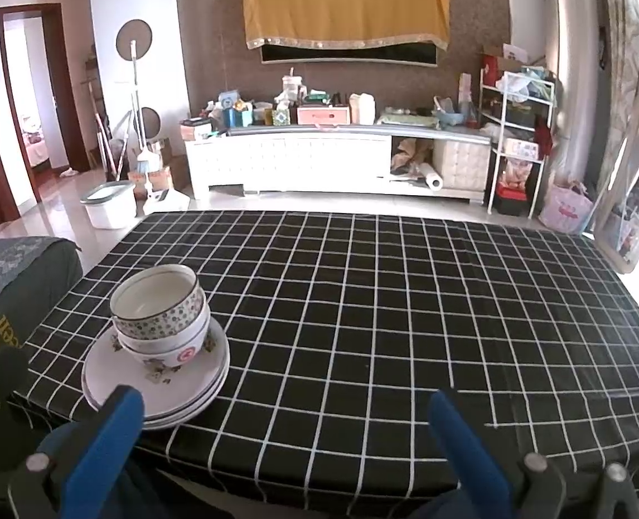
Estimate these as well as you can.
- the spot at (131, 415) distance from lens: 0.1 m
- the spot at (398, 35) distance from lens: 1.7 m
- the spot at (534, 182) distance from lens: 1.7 m
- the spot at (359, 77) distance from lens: 1.9 m
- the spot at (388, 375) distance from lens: 0.4 m
